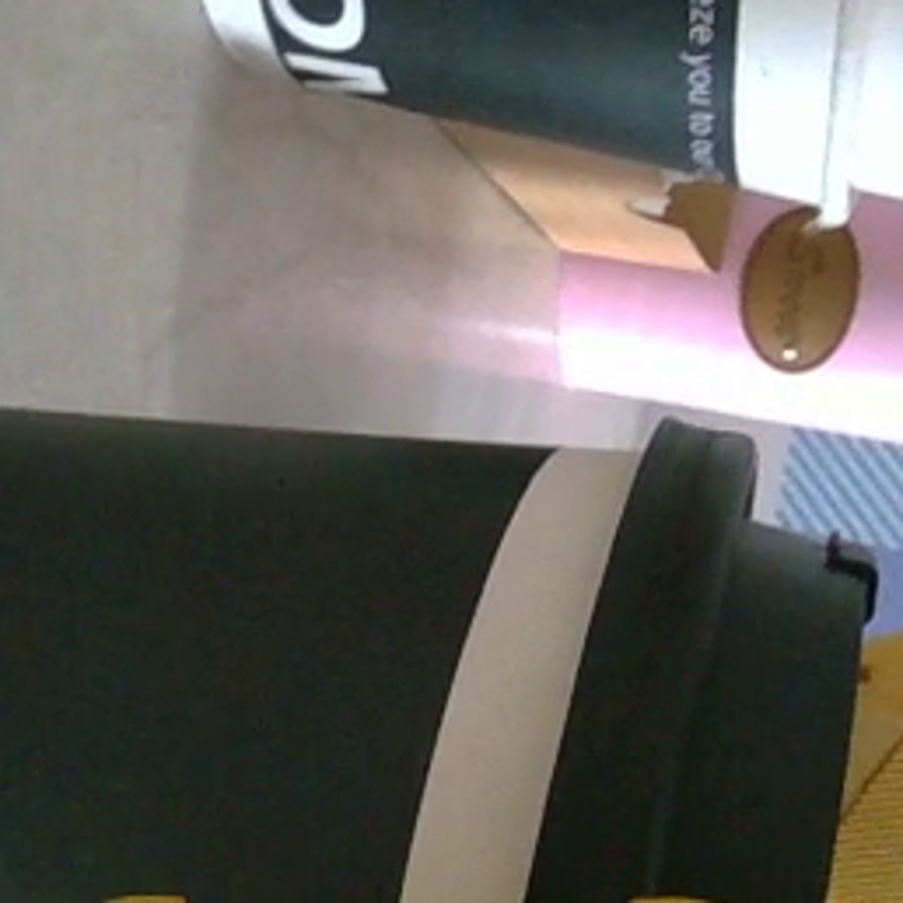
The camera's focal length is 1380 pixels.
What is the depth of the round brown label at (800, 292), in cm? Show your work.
Physical size ~ 3.9 cm
Opposite edges: (743, 292), (859, 292)
Size in pixels = 859 - 743 = 116 px
Depth = focal length * physical size / size in pixels = 1380 * 3.9 / 116 = 46.4 cm
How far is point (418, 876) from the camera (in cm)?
10.2
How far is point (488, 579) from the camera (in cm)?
11.3
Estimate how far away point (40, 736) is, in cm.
11.7
